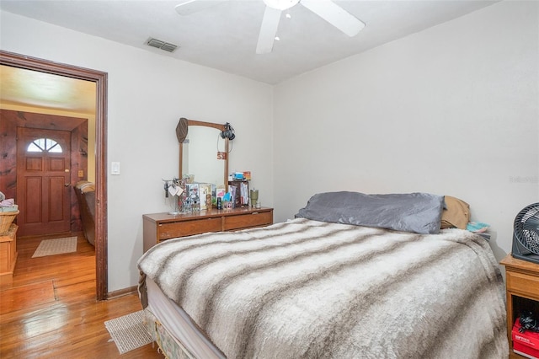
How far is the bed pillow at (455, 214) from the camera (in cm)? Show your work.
Edges: (455, 197), (455, 228)
Physical span ≈ 23.6 cm
Apparent span = 228 − 197 = 31 px
Focal length ≈ 280 px
Distance from the camera = focal length × physical span / apparent span = 280 × 23.6 / 31 = 213.2 cm
